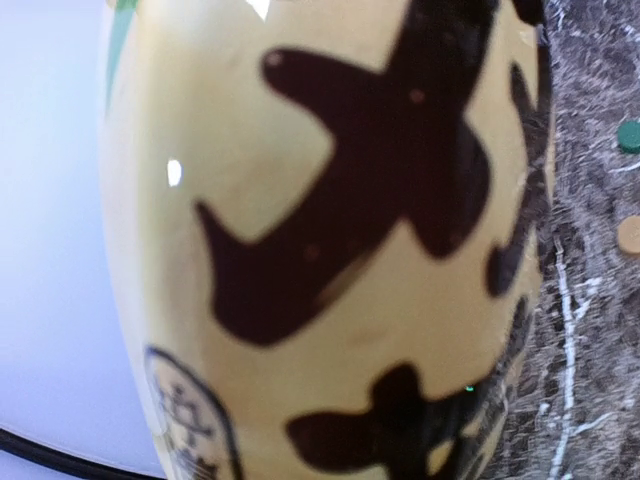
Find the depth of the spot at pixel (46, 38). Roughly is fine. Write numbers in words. Forty-three centimetres
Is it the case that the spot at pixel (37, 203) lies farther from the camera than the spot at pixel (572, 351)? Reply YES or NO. YES
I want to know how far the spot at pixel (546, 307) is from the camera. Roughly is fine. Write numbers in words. Twenty-eight centimetres
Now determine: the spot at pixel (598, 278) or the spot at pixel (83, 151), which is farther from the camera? The spot at pixel (83, 151)
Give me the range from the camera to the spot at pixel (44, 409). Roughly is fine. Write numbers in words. Forty-two centimetres
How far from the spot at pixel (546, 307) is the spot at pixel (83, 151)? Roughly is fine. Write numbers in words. Sixty-nine centimetres
